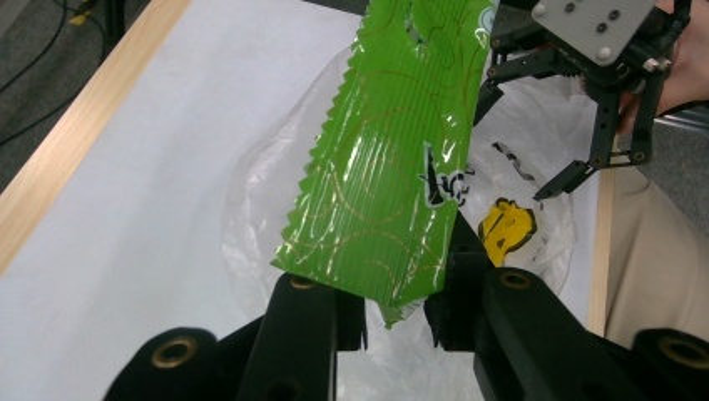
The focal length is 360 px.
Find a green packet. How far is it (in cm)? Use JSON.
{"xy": [365, 234], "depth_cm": 7.6}
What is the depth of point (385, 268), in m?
0.077
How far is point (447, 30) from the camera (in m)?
0.089
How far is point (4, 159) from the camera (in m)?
1.163
